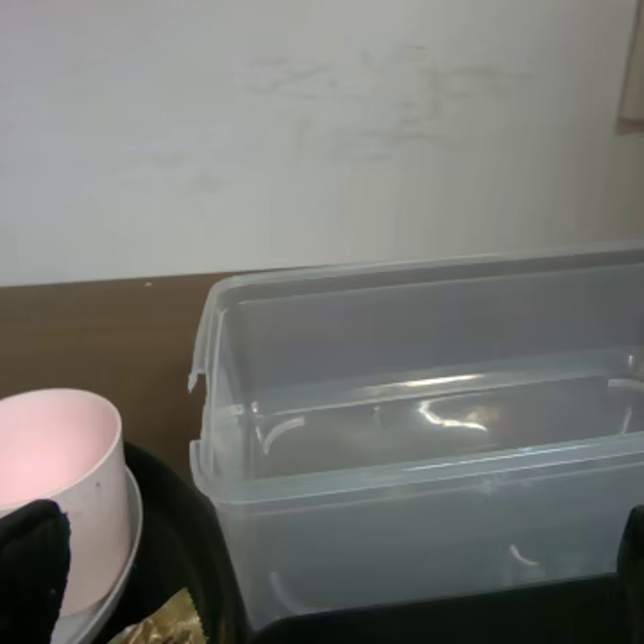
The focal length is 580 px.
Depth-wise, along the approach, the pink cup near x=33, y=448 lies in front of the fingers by 15.3 centimetres.
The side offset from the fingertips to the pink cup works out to 14.8 centimetres to the left.
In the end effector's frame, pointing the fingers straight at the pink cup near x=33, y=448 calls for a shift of 14.8 centimetres to the left and 9.9 centimetres down.
